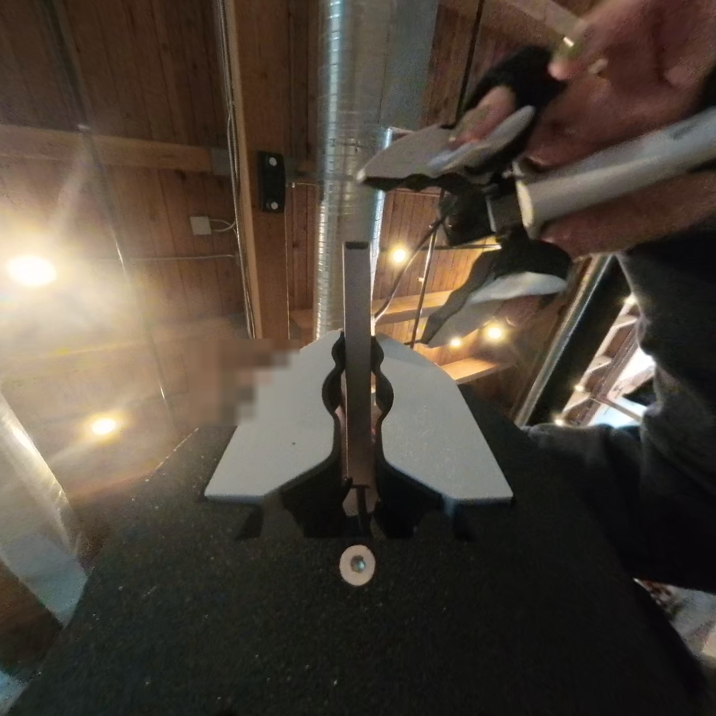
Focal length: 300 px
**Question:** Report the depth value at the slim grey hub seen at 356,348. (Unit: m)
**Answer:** The slim grey hub seen at 356,348 sits about 0.116 metres away.

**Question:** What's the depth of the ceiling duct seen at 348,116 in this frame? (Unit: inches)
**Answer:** Depth: 64.6 inches.

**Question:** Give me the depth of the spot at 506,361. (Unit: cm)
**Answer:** 479.1 centimetres from the camera.

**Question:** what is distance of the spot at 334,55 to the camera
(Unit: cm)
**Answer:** Roughly 152.9 centimetres from the viewpoint.

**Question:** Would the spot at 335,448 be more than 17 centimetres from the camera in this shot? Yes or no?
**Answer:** no

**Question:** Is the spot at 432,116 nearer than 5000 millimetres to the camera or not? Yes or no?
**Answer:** yes

